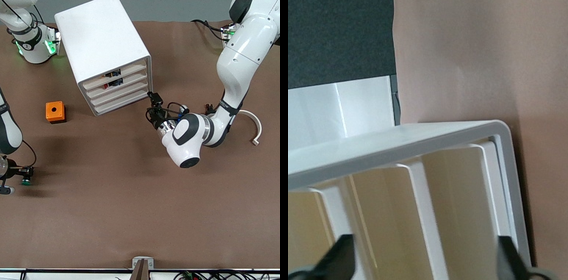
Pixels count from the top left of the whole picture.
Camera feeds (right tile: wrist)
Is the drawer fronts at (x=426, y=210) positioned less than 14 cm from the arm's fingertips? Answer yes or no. yes
